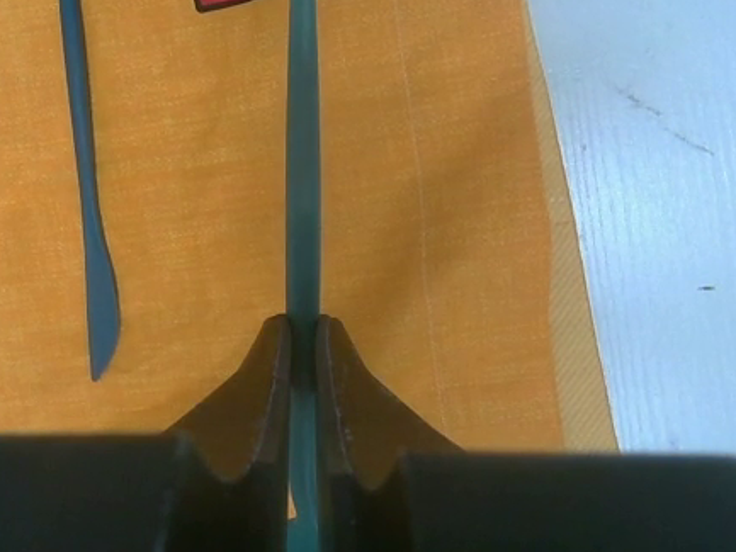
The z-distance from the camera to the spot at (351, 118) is 25.2 cm.
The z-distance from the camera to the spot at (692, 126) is 24.7 cm.
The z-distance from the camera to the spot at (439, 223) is 24.9 cm.
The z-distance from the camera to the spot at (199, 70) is 25.5 cm.
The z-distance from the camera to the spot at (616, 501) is 3.3 cm.
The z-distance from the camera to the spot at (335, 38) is 24.7 cm.
